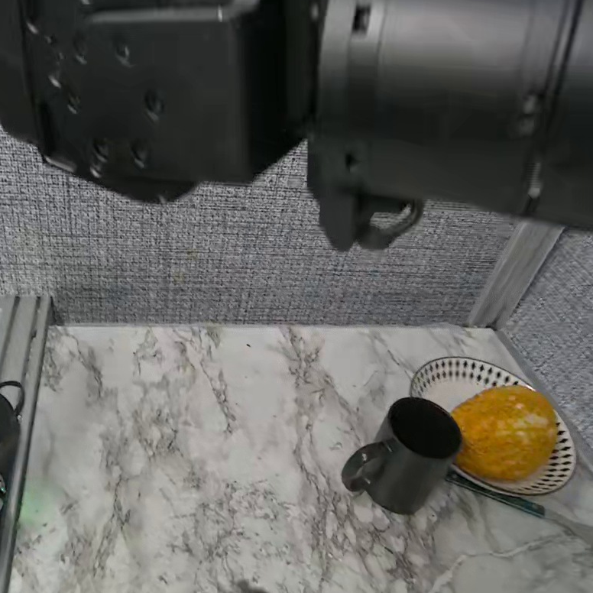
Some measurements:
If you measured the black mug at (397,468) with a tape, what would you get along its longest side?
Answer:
about 4.9 inches
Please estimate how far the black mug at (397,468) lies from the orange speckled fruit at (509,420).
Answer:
about 6.6 inches
